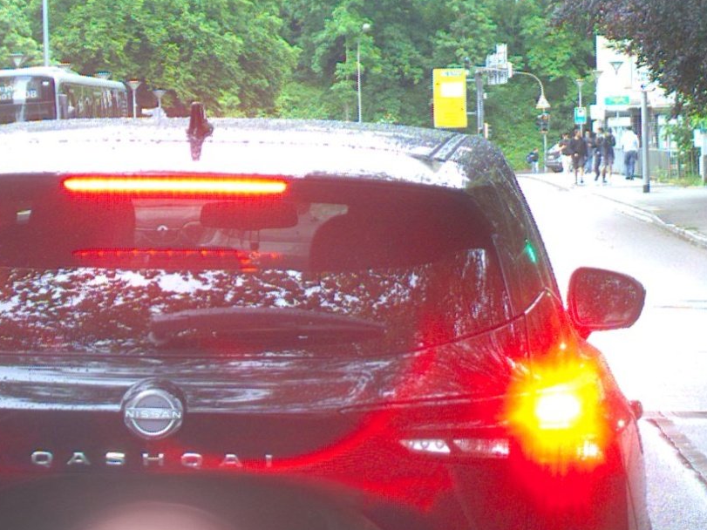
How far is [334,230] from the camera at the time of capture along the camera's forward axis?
526cm

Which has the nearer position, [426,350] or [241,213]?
[426,350]

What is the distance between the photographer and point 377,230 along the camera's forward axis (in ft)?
17.3

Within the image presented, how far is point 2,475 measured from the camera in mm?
5145

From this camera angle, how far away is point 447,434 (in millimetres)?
5156

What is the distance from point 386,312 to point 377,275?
0.58ft

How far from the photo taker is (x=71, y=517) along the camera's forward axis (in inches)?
204

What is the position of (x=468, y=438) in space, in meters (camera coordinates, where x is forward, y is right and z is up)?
(5.18, 0.20, -0.30)

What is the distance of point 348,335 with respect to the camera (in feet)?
17.3

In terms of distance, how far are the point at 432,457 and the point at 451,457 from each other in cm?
9

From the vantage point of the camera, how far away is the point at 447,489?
513cm

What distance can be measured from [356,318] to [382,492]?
35 centimetres

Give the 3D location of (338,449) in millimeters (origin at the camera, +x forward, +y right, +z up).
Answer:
(5125, -25, -314)

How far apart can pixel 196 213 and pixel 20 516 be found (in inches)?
28.1

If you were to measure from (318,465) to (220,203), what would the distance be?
1.72 ft

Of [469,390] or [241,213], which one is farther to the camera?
[241,213]

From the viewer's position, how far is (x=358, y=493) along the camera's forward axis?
205 inches

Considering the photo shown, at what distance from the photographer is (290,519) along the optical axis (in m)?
5.14

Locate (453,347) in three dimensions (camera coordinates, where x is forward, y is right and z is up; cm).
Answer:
(527, 18, -14)

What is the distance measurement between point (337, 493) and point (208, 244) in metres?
0.48
